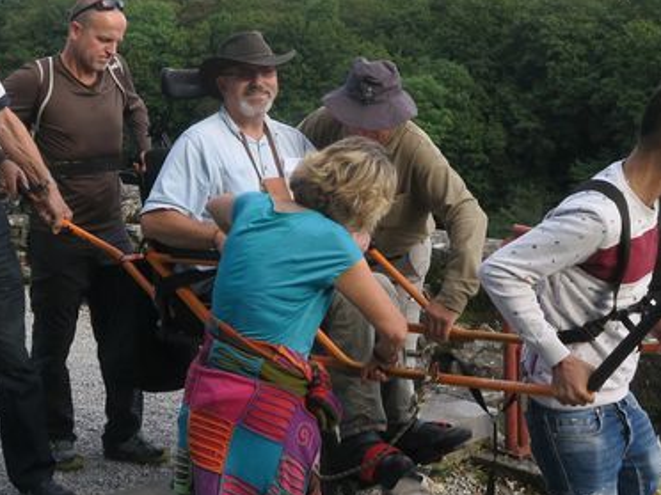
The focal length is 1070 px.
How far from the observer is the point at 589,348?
9.08 feet

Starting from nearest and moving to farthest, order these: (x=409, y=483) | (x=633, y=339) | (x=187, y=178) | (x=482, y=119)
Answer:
1. (x=633, y=339)
2. (x=187, y=178)
3. (x=409, y=483)
4. (x=482, y=119)

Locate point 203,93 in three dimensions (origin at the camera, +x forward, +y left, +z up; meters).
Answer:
(3.87, 0.46, 0.56)

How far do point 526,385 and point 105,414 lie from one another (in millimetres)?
2995

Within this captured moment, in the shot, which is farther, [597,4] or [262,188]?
[597,4]

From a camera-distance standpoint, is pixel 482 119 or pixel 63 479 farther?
pixel 482 119

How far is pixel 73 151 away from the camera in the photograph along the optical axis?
4328 millimetres

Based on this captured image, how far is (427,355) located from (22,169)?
105 inches

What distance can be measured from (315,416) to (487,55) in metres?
58.4

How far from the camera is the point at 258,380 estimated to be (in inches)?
105

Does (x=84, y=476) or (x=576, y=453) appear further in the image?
(x=84, y=476)

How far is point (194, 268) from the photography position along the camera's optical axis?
350 centimetres

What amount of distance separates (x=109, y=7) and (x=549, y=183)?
51663 millimetres

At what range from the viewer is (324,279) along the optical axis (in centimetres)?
259

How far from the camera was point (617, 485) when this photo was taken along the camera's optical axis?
2921mm

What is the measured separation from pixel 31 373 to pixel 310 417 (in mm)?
1523

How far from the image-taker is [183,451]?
2887 mm

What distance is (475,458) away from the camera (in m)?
5.09

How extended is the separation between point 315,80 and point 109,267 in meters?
50.9

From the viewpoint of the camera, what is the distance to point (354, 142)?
8.82ft

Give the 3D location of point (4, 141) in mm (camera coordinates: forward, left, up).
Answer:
(3814, 1178, 385)

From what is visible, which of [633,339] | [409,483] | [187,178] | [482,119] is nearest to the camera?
[633,339]

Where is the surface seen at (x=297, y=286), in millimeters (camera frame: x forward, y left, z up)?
(2603, 80, -94)
